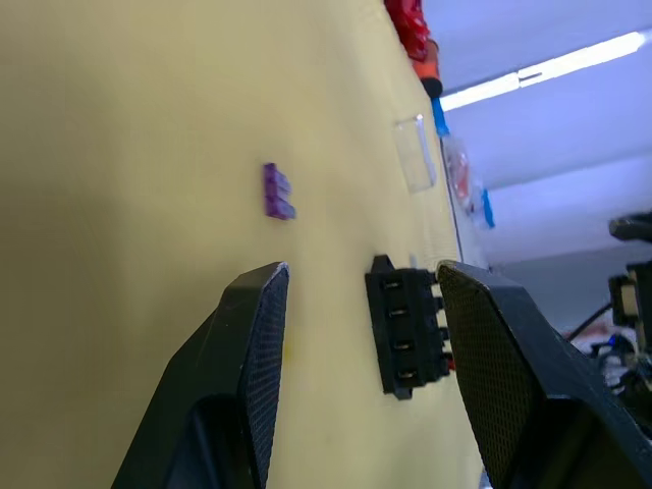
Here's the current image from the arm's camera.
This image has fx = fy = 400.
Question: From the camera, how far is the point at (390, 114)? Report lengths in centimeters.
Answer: That's 39.1 cm.

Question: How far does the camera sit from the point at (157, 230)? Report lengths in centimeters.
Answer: 9.9 cm from the camera.

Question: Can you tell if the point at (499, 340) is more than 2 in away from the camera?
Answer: Yes.

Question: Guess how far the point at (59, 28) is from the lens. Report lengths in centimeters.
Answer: It's 8.9 cm away.

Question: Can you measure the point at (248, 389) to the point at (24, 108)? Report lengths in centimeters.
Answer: I get 6.9 cm.

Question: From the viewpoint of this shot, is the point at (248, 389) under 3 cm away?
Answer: No.

